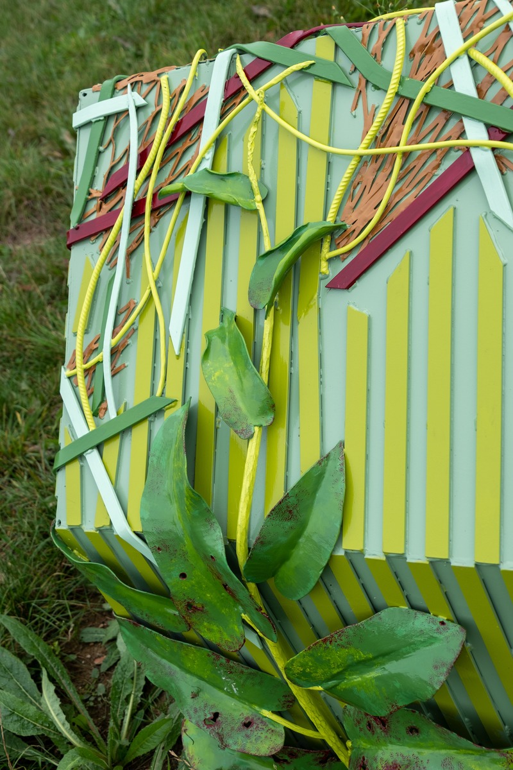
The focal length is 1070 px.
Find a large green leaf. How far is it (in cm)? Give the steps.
Location: (193, 547)
Edge pixels: (154, 440), (231, 648)
Size in pixels = √((231 - 154)² + (648 - 440)²) = 222 px
True size ≈ 28.9 cm
Depth = focal length × true size / size in pixels = 1070 × 28.9 / 222 = 139.3 cm
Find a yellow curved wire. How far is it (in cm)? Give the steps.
Location: (97, 273)
Edge pixels: (91, 430), (165, 76)
Size in pixels = √((165 - 91)² + (430 - 76)²) = 362 px
True size ≈ 53.2 cm
Depth = focal length × true size / size in pixels = 1070 × 53.2 / 362 = 157.2 cm
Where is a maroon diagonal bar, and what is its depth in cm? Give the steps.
Location: (174, 137)
Edge pixels: (66, 243), (363, 22)
Size in pixels = √((363 - 66)² + (243 - 22)²) = 370 px
True size ≈ 53.7 cm
Depth = focal length × true size / size in pixels = 1070 × 53.7 / 370 = 155.3 cm
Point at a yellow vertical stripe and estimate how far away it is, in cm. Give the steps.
Location: (313, 269)
Edge pixels: (304, 470), (322, 35)
Size in pixels = √((322 - 304)² + (470 - 35)²) = 435 px
True size ≈ 57.0 cm
Depth = focal length × true size / size in pixels = 1070 × 57.0 / 435 = 140.2 cm
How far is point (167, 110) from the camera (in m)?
1.565
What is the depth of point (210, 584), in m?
1.408
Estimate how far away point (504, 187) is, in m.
1.301
